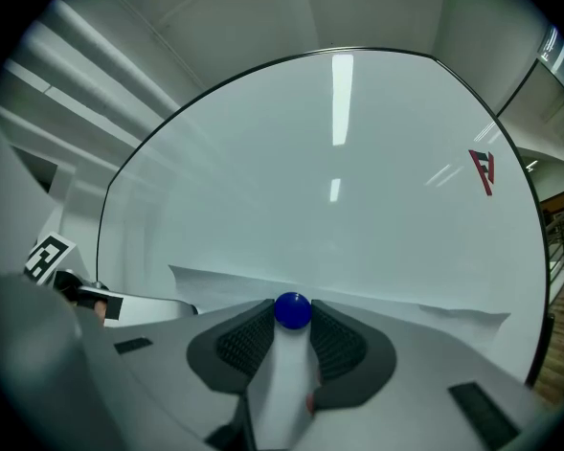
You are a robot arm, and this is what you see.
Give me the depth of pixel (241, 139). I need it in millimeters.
159 mm
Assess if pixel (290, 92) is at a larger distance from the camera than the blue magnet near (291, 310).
yes
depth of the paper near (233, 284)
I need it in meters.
0.122 m
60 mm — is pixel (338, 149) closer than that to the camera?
no
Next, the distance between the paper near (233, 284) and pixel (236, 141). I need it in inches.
6.4 in
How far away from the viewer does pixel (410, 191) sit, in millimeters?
93 mm
